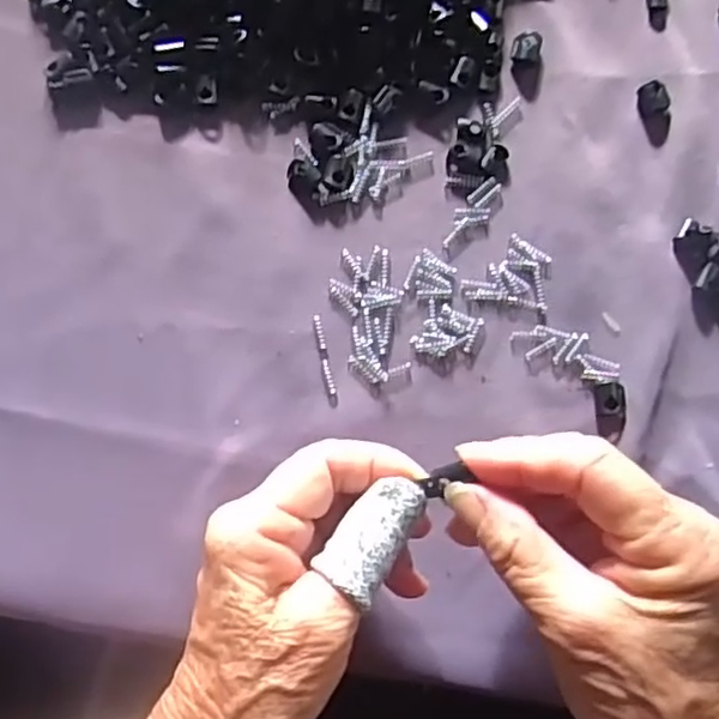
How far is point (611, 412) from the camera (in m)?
0.324
